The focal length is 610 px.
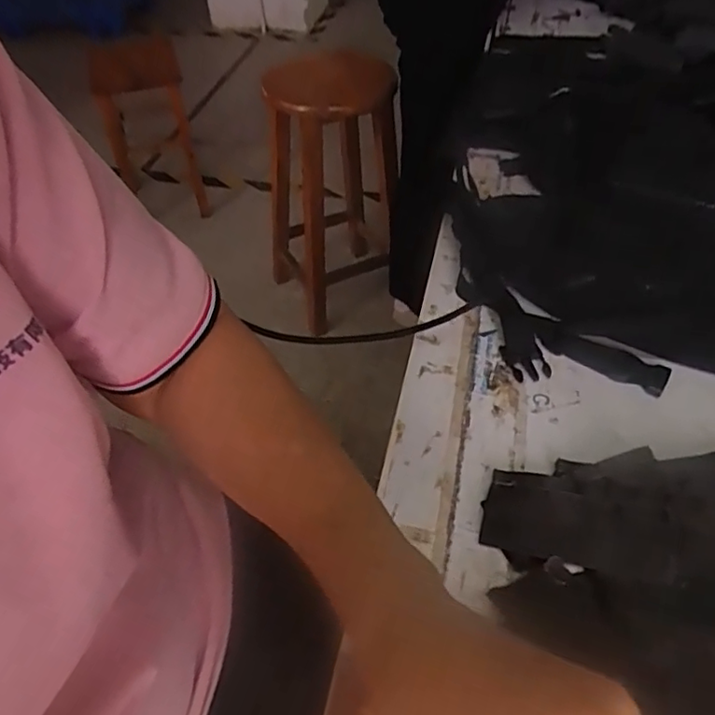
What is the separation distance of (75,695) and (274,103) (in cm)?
128.4

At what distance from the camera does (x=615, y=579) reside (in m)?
0.35

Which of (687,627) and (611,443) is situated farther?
(611,443)

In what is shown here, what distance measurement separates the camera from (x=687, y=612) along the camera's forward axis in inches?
12.88

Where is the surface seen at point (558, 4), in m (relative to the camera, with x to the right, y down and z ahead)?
(0.385, -0.677, 1.164)

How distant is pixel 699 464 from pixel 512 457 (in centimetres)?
11.7

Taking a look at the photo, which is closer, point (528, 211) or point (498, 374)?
point (498, 374)

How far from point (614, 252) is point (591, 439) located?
16.0cm

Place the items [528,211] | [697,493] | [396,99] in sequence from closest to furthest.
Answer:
1. [697,493]
2. [528,211]
3. [396,99]

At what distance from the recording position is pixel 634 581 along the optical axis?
0.34 m

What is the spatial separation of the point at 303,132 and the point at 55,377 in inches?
47.69

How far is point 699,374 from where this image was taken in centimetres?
47.4

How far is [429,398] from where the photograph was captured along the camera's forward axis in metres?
0.47

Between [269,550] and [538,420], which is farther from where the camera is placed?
[269,550]

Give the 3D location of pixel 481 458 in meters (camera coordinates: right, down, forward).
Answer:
(0.086, 0.071, 0.425)

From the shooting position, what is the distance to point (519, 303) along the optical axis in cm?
52.6

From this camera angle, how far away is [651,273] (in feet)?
1.53

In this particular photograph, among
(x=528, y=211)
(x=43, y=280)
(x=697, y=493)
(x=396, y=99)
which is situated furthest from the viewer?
(x=396, y=99)

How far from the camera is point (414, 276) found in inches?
60.99

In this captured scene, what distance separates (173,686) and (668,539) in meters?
0.28

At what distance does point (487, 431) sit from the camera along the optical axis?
44.4 cm

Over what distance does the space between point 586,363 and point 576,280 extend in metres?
0.07

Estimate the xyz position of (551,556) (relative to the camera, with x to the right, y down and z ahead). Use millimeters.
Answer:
(116, 119, 363)
